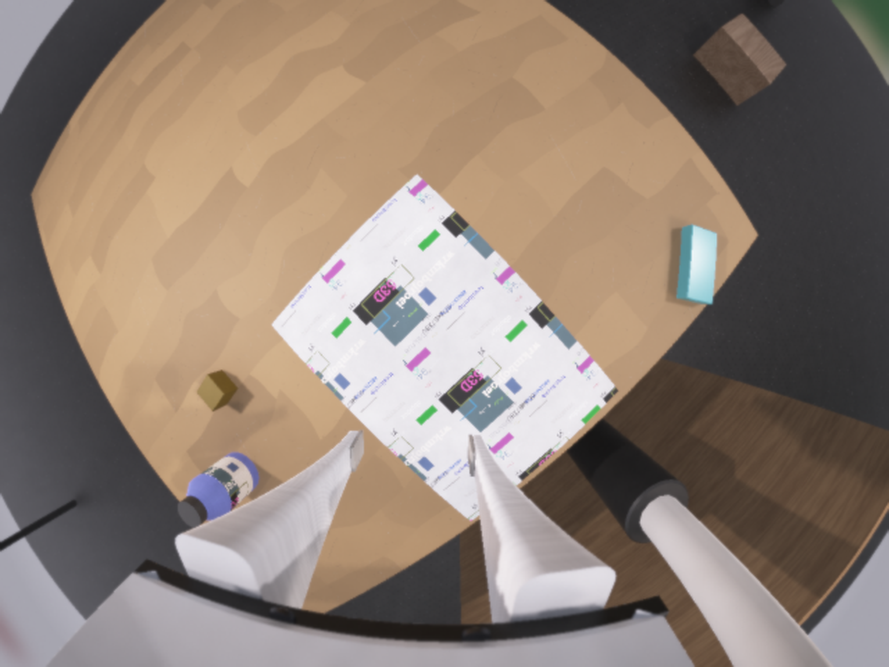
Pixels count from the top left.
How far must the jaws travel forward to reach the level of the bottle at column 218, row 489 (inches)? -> 4.8
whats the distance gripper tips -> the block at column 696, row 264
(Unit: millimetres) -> 335
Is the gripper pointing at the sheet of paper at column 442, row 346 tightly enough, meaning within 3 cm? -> yes
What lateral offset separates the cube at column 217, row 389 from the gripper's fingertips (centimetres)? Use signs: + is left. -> +22.2
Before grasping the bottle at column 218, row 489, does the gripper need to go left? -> yes
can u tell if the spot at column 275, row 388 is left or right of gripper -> left
